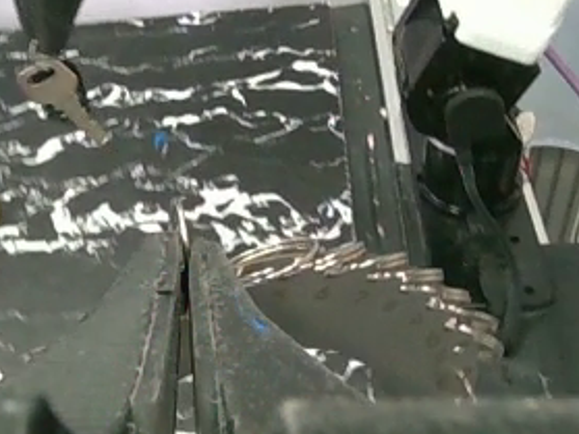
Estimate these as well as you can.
- Estimate the camera's range to the surface at (113, 86). (Unit: centimeters) Roughly is fine. Don't use digits.
- Sixty-nine centimetres.
- Relative to the camera, is the surface at (241, 331) nearer than the surface at (378, 190)? Write 1 for yes and 0 for no.
- 1
- Which is closer to the camera if you compare the surface at (156, 329) and the surface at (553, 378)?
- The surface at (156, 329).
- What depth does the camera see the surface at (36, 281) at? (Unit: centimeters) Roughly is fine. Don't use digits.
- Fifty-five centimetres.
- How far away does the surface at (158, 96) sit from the point where this was shot? (Unit: centimeters) Roughly is fine. Don't use digits.
- Sixty-seven centimetres.
